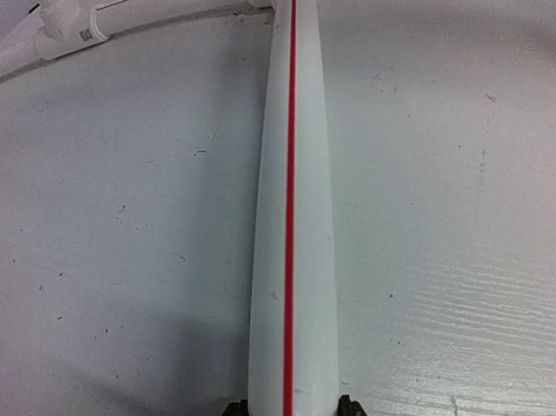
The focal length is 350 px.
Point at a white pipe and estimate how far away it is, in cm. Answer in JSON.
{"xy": [311, 390], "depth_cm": 9.0}
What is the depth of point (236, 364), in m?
0.110
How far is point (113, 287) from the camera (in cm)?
12.7
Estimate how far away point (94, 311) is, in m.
0.122
